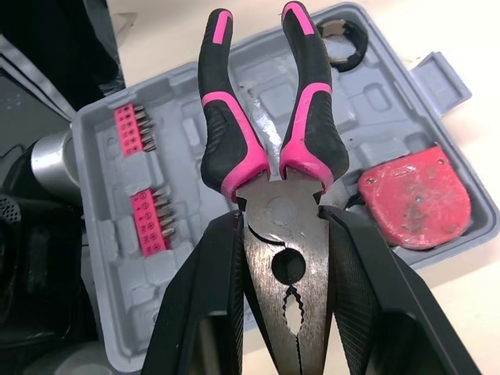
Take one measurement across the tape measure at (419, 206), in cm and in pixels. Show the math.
Physical span ≈ 5.8 cm
Endpoints: (396, 159), (439, 245)
Span in the image = √((439 − 396)² + (245 − 159)²) = 96 px
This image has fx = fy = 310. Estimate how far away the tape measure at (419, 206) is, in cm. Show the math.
Depth = focal length × physical span / span in the image = 310 × 5.8 / 96 = 18.7 cm
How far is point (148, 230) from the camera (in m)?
0.21
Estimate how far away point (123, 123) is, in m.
0.24
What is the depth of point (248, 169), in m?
0.10
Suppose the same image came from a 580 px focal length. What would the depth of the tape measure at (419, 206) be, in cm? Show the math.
Depth = focal length × physical span / span in the image = 580 × 5.8 / 96 = 35.0 cm
